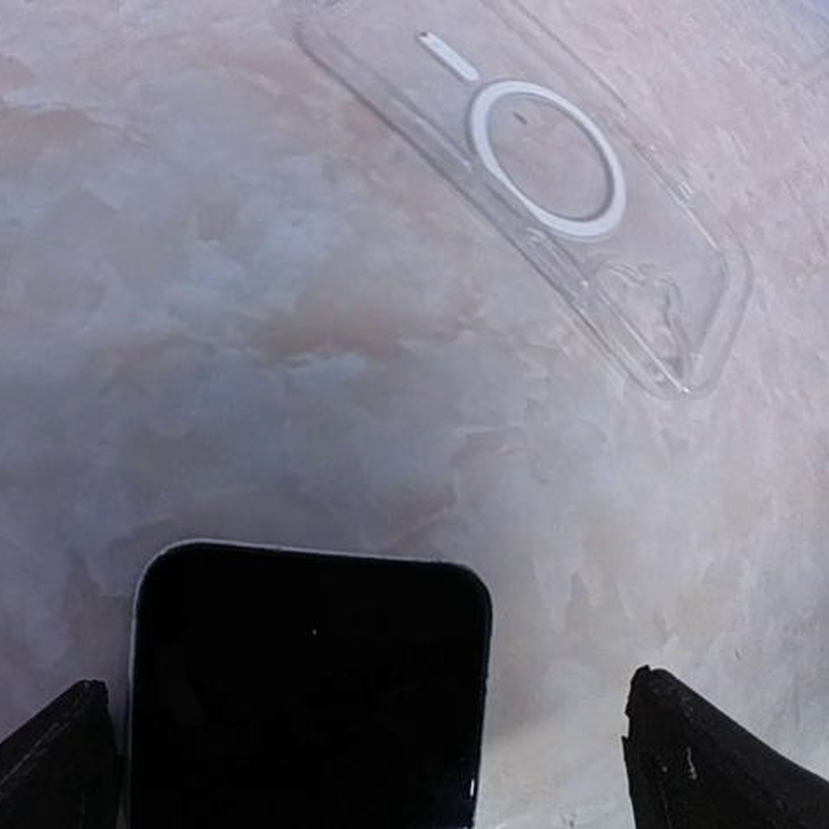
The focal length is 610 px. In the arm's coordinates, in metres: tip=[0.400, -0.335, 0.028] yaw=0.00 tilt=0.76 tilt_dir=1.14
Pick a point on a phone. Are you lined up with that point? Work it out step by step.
Phone: pixel (310, 686)
Where the gripper would land, going straight down: (344, 700)
Gap right in the image ≈ -0.007 m
Gap up in the image ≈ 0.004 m
Image right, in the arm's axes = (cos(yaw), sin(yaw)) = (cos(0.00), sin(0.00)) = (1.000, 0.000)
Image up, in the arm's axes = (-sin(yaw), cos(yaw)) = (0.000, 1.000)
Move = gap right · image right + gap up · image up = -0.007 · (1.000, 0.000) + 0.004 · (0.000, 1.000) = (-0.007, 0.004) m
New position = tip + move = (0.400, -0.335) + (-0.007, 0.004) = (0.393, -0.331) m
Length of the move = √((-0.007)² + 0.004²) = 0.008 m
Lined up (within 0.02 m)? 0.008 < 0.02, so yes
